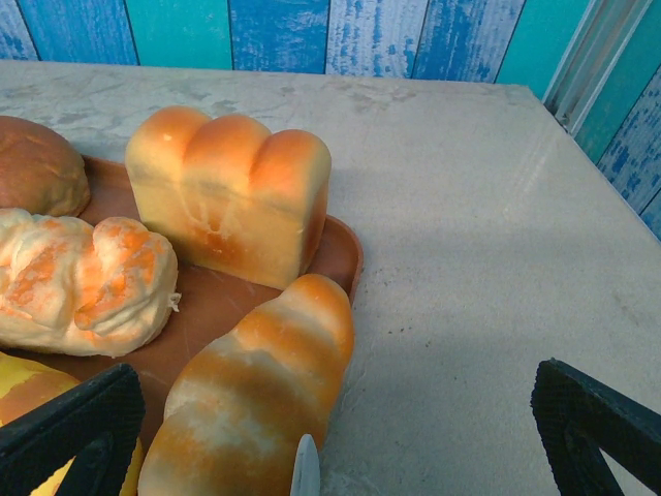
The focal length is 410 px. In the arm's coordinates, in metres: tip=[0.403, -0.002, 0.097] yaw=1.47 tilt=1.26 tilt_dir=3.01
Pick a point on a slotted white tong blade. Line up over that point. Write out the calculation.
Slotted white tong blade: pixel (306, 481)
Going straight down, the gripper lands at: (323, 452)
Gap right in the picture ≈ -0.005 m
Gap up in the picture ≈ -0.010 m
Picture right, in the arm's axes = (cos(yaw), sin(yaw)) = (cos(1.47), sin(1.47)) = (0.101, 0.995)
Picture up, in the arm's axes = (-sin(yaw), cos(yaw)) = (-0.995, 0.101)
Move = gap right × picture right + gap up × picture up = -0.005 × (0.101, 0.995) + (-0.010) × (-0.995, 0.101) = (0.009, -0.006) m
Goal = tip + move = (0.403, -0.002) + (0.009, -0.006) = (0.412, -0.008) m
Distance to move = √(0.009² + (-0.006)²) = 0.011 m
Lined up to begin with (within 0.02 m)? 0.011 < 0.02, so yes
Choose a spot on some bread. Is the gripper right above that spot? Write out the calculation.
Bread: pixel (244, 188)
Going straight down, the gripper lands at: (323, 452)
Gap right in the picture ≈ -0.038 m
Gap up in the picture ≈ 0.098 m
Picture right, in the arm's axes = (cos(yaw), sin(yaw)) = (cos(1.47), sin(1.47)) = (0.101, 0.995)
Picture up, in the arm's axes = (-sin(yaw), cos(yaw)) = (-0.995, 0.101)
Move = gap right × picture right + gap up × picture up = -0.038 × (0.101, 0.995) + 0.098 × (-0.995, 0.101) = (-0.101, -0.028) m
Goal = tip + move = (0.403, -0.002) + (-0.101, -0.028) = (0.302, -0.030) m
Distance to move = √((-0.101)² + (-0.028)²) = 0.105 m
Lined up (within 0.02 m)? 0.105 ≥ 0.02, so no
